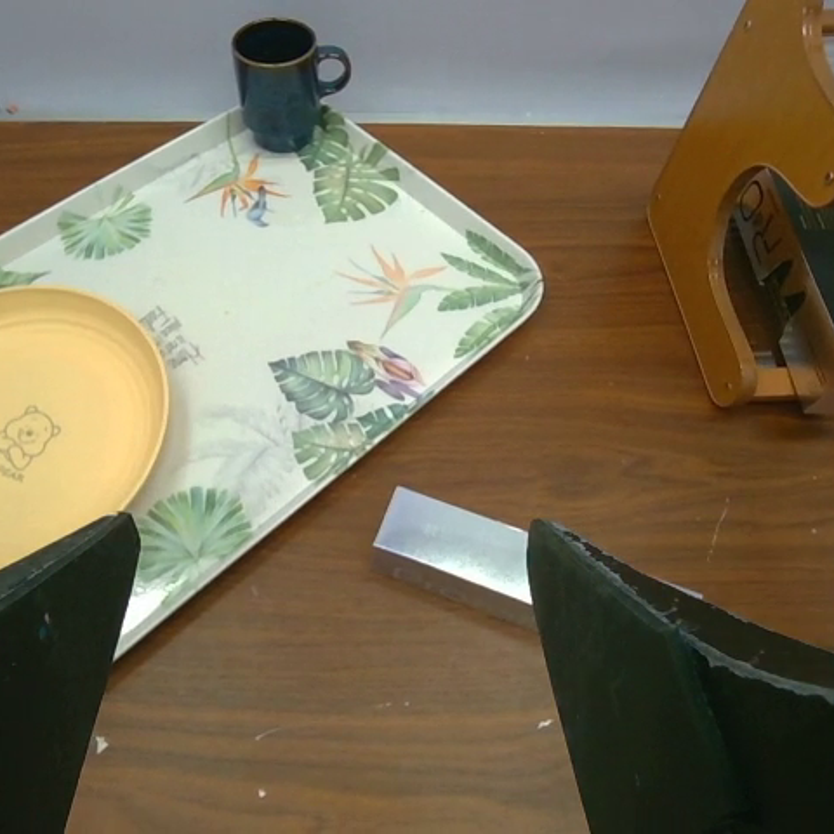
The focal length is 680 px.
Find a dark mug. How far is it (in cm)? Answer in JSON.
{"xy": [277, 52], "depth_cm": 52.4}
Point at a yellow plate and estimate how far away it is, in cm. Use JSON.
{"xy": [6, 426], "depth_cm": 42.4}
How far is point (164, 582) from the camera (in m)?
0.383
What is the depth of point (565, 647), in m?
0.120
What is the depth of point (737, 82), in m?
0.404
